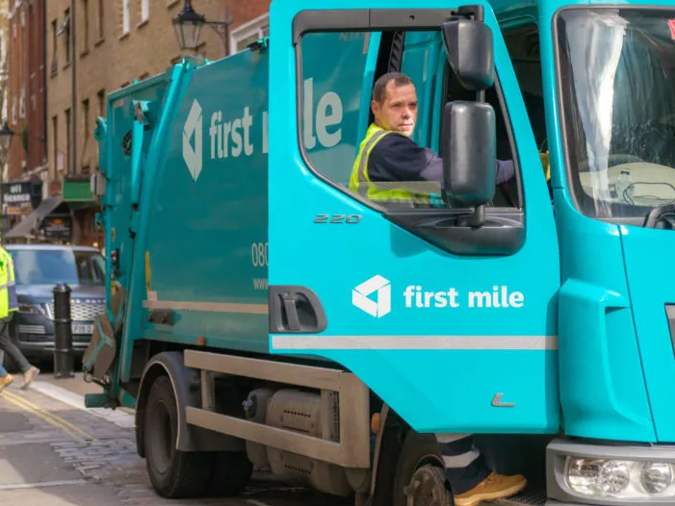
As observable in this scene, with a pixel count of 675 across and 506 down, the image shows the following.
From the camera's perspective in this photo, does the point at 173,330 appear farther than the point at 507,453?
Yes

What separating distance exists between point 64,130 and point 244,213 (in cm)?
3837

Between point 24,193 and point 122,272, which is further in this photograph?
point 24,193

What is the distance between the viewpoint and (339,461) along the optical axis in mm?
6705

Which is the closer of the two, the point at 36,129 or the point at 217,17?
the point at 217,17

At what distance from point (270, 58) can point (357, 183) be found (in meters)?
0.64

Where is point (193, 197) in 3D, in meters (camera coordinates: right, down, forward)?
(-0.86, -0.33, 8.83)

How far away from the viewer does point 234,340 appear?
26.5 feet

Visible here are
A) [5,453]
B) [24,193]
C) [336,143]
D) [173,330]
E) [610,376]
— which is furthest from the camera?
[24,193]

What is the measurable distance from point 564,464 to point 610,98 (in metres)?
1.40

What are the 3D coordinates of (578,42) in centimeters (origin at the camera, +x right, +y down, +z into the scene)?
(93, -81, 578)

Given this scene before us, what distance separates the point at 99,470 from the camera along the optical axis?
10.7 metres

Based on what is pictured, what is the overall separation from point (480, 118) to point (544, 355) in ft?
3.08

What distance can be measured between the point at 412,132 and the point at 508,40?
23.6 inches

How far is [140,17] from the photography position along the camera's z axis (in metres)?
35.5

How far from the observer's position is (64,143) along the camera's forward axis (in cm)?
4525

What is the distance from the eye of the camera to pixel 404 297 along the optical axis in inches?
228

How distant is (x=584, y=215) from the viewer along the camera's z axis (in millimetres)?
5534

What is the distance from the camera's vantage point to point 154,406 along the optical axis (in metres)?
9.60

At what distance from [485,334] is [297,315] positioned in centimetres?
76

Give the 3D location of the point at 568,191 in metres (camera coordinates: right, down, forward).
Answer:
(0.86, -0.23, 5.61)

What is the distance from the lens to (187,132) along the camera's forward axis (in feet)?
29.7

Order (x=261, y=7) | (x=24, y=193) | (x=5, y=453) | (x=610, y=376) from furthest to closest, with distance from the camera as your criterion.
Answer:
(x=24, y=193), (x=261, y=7), (x=5, y=453), (x=610, y=376)
